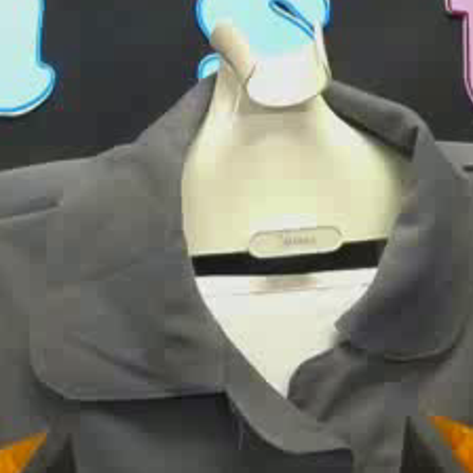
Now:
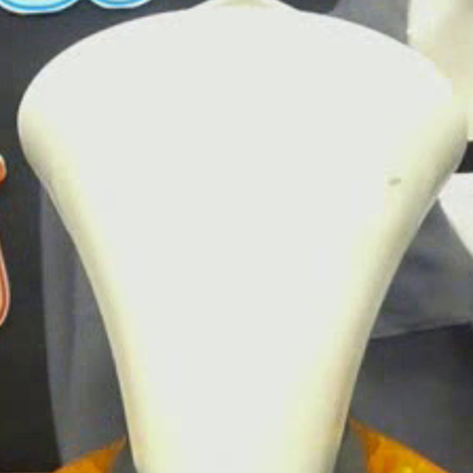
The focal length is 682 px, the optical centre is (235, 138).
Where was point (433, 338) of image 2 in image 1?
[196, 404]
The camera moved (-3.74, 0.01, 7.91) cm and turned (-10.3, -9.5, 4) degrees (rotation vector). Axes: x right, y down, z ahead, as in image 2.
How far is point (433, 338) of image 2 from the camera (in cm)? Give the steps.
Same point in image 1: (196, 404)
Lens distortion: too large to triangulate
Estimated depth ≈ 24.8 cm
